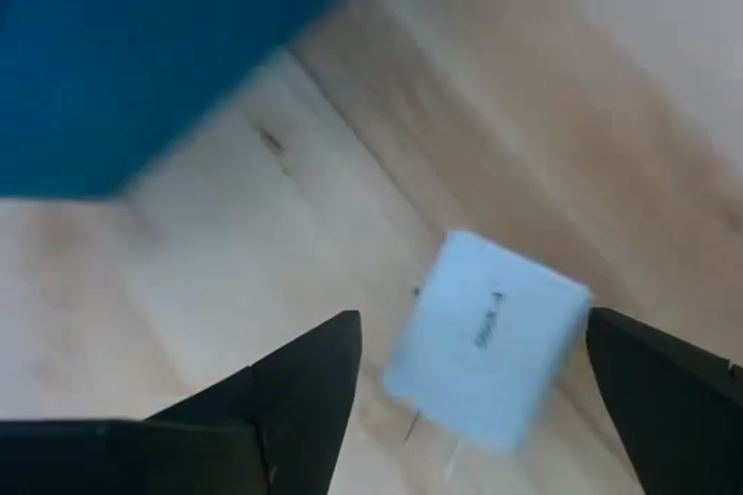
The Euclidean distance from the gripper fingertips to the small white square block @ [486, 337] is 15 millimeters.
